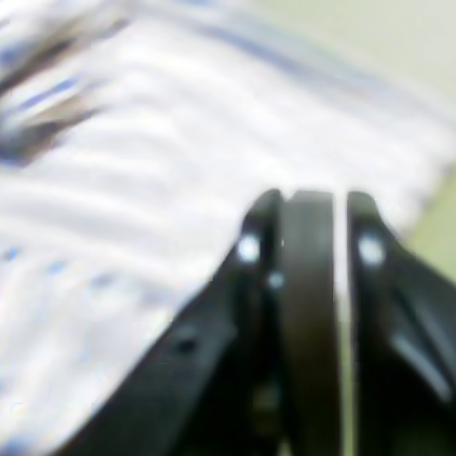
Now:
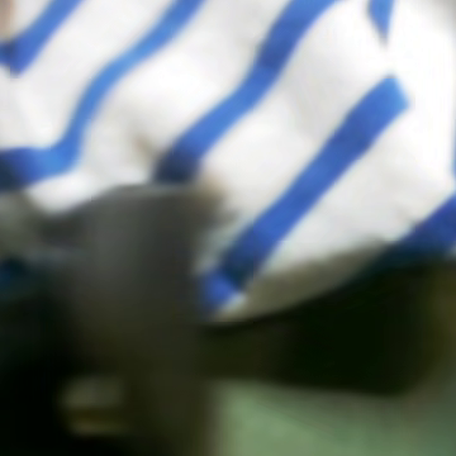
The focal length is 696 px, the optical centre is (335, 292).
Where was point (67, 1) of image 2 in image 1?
out of view
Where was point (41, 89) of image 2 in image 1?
out of view
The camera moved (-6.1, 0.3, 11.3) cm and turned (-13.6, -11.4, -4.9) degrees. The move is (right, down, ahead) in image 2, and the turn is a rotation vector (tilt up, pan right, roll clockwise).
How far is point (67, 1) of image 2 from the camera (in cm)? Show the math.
Same point in image 1: out of view, so can't triangulate
Depth ≈ 11.7 cm
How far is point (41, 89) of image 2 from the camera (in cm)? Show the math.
Same point in image 1: out of view, so can't triangulate
Depth ≈ 11.6 cm
